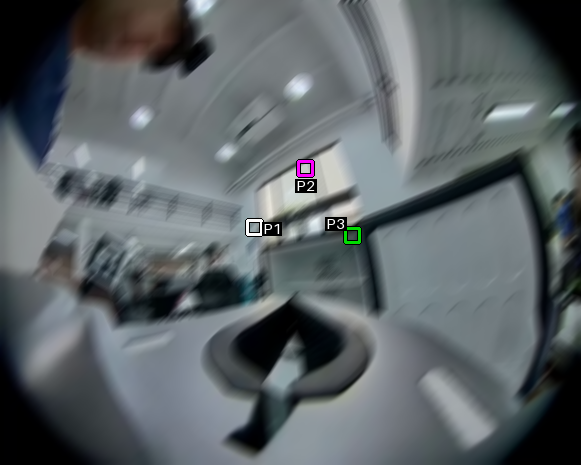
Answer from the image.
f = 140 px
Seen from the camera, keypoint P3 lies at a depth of 0.40m.
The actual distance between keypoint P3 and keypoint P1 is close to 4.50m.
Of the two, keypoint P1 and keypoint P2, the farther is keypoint P1.
